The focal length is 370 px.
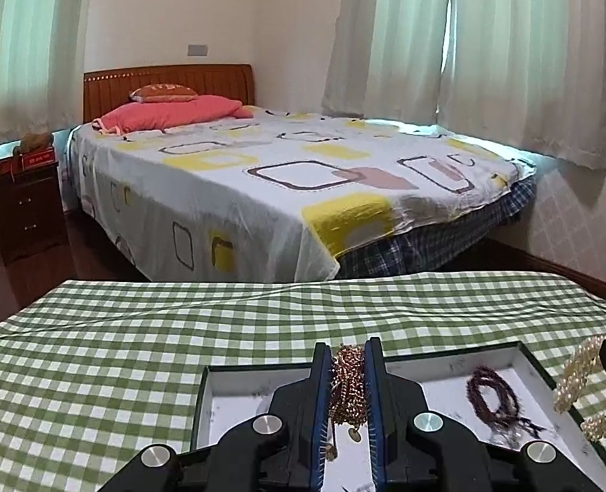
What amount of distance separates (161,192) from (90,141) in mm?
1020

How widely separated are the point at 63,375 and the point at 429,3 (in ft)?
6.74

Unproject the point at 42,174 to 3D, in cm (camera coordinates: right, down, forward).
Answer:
(-142.4, -39.5, 158.0)

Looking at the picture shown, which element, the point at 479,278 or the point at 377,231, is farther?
the point at 377,231

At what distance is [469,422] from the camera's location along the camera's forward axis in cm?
28.5

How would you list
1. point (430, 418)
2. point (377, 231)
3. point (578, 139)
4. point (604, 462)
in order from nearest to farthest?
point (430, 418)
point (604, 462)
point (377, 231)
point (578, 139)

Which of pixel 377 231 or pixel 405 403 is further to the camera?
pixel 377 231

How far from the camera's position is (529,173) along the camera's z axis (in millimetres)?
1431

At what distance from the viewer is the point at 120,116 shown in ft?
5.97

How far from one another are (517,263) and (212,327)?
67.49 inches

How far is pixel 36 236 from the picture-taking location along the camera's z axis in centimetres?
165.0

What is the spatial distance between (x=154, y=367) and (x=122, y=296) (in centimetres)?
21.0

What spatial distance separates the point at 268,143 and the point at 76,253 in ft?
4.09

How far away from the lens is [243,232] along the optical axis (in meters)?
0.68

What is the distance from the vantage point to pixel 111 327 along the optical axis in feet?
1.34

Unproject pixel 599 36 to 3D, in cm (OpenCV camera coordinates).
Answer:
(123.2, -94.4, 98.5)

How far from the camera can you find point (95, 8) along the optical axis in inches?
68.19

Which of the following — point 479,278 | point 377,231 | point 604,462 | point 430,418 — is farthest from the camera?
point 377,231

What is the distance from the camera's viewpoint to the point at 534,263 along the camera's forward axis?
62.60 inches

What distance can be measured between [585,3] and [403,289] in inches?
64.12

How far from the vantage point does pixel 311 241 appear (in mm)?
575

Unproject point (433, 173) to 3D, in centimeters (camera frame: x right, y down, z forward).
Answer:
(39.3, -22.4, 105.3)

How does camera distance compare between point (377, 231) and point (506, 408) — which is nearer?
point (506, 408)
